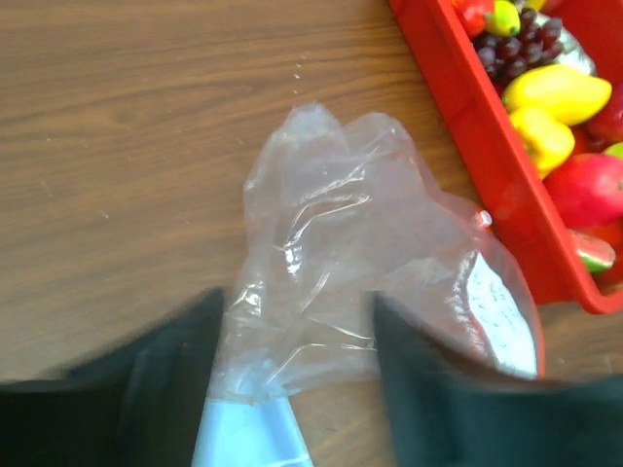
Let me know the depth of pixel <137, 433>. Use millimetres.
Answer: 74 mm.
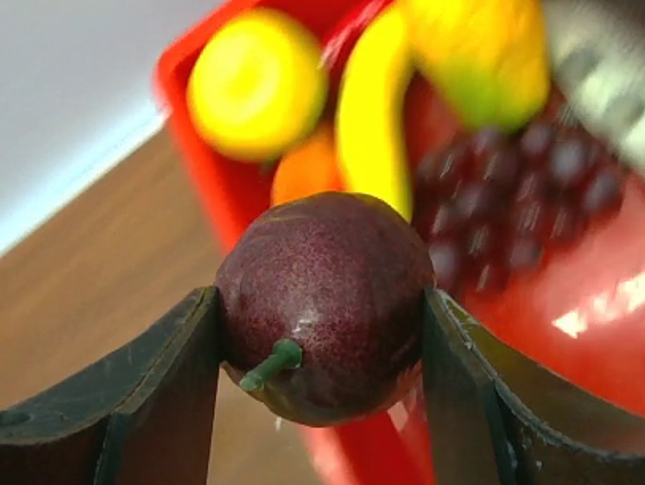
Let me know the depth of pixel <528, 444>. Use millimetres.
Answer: 66 mm.
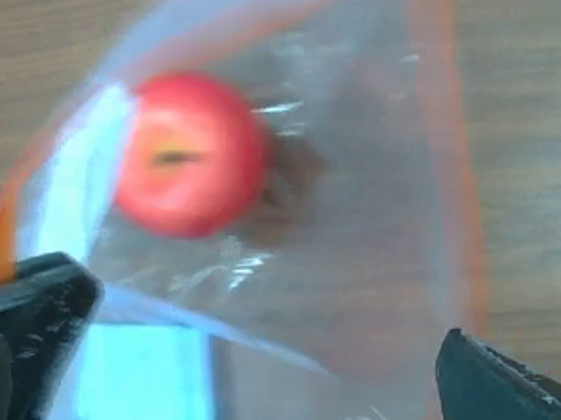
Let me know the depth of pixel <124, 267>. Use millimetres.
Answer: 421 mm.
